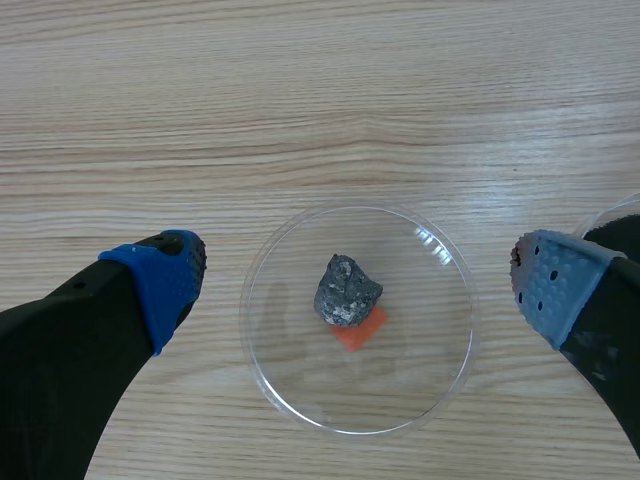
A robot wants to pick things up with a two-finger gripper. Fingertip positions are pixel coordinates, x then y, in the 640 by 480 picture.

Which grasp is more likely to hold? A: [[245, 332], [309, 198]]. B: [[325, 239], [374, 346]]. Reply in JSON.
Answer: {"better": "B", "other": "misses"}

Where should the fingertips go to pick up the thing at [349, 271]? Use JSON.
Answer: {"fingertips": [[296, 328], [397, 264]]}

